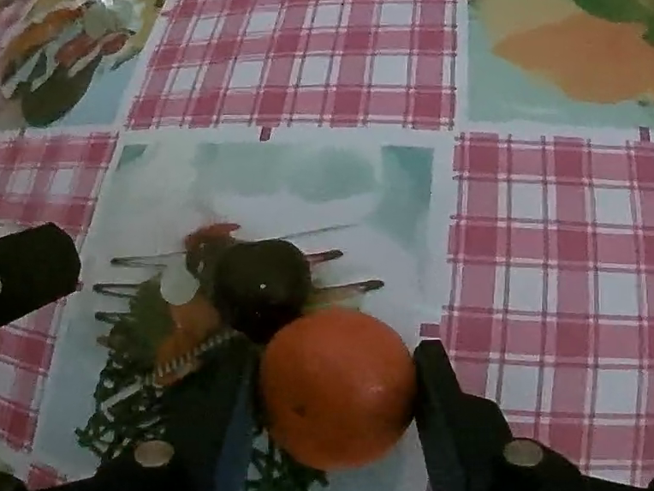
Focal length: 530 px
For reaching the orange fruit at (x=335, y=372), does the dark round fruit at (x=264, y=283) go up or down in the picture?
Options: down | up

down

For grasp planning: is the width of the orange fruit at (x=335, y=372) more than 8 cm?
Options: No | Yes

No

